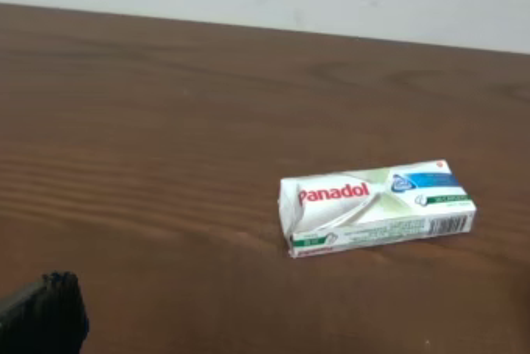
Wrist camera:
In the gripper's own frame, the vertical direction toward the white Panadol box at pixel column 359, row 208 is down.
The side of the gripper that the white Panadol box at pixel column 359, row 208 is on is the right.
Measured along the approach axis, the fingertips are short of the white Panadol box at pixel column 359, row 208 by 7.5 inches.
